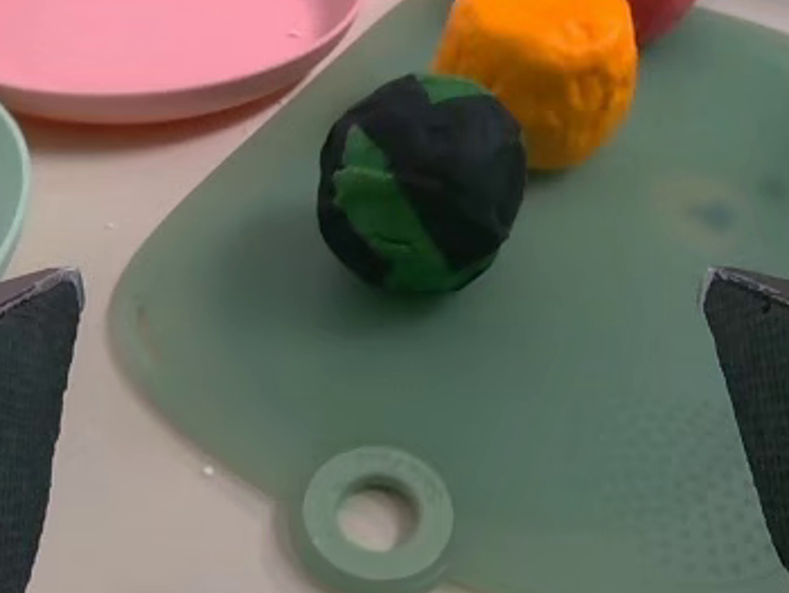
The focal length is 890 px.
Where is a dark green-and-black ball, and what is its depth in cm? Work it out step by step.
Location: (424, 161)
Endpoints: (422, 75), (422, 291)
Size in pixels = 291 - 75 = 216 px
Actual size: about 5.8 cm
Distance = focal length * actual size / size in pixels = 890 * 5.8 / 216 = 23.9 cm
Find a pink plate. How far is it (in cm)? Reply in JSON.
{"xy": [138, 5], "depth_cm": 38.6}
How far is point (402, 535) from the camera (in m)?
0.199
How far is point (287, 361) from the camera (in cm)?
23.7
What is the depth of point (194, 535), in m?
0.199
